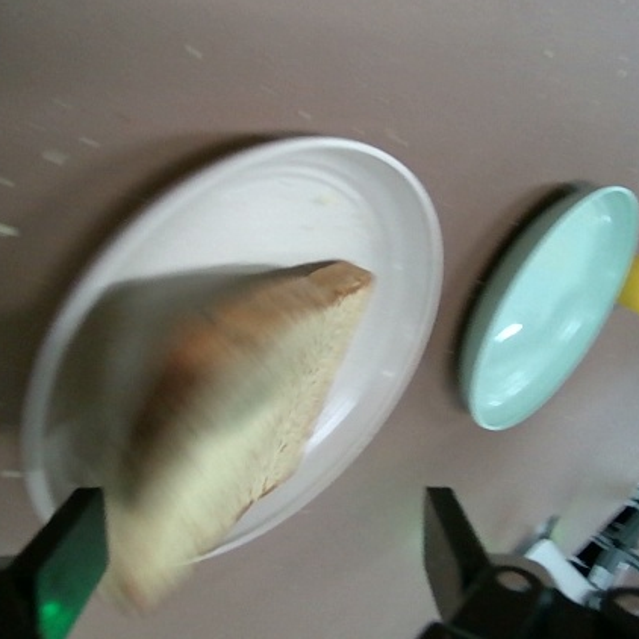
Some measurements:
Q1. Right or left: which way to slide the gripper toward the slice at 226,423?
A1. From what I can see, left.

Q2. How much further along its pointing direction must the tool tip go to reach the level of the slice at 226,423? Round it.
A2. Still 3 cm.

